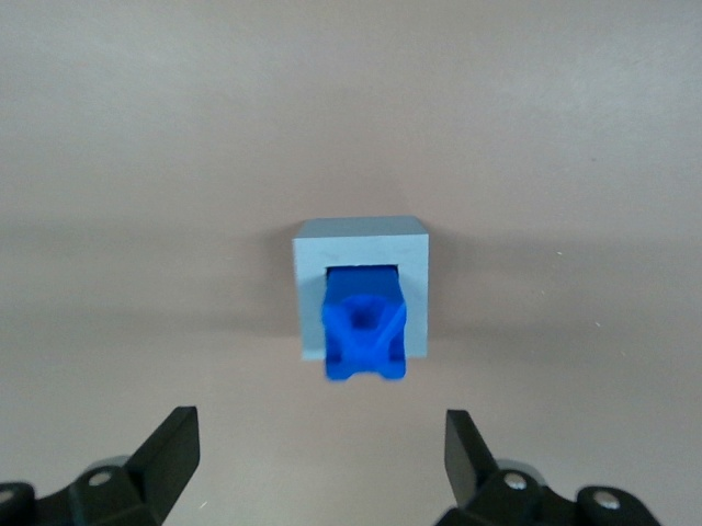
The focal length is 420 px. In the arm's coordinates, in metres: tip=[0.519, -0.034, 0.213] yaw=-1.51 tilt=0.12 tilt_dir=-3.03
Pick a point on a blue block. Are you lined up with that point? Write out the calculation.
Blue block: at (364, 309)
Where the gripper would land: (337, 329)
Gap right in the image ~ 0.015 m
Gap up in the image ~ 0.006 m
Image right, in the arm's axes = (cos(yaw), sin(yaw)) = (cos(-1.51), sin(-1.51)) = (0.061, -0.998)
Image up, in the arm's axes = (-sin(yaw), cos(yaw)) = (0.998, 0.061)
Move = gap right * image right + gap up * image up = 0.015 * (0.061, -0.998) + 0.006 * (0.998, 0.061) = (0.007, -0.015) m
New position = tip + move = (0.519, -0.034) + (0.007, -0.015) = (0.526, -0.049) m
Length of the move = sqrt(0.007**2 + (-0.015)**2) = 0.017 m
Lined up (within 0.02 m)? 0.017 < 0.02, so yes
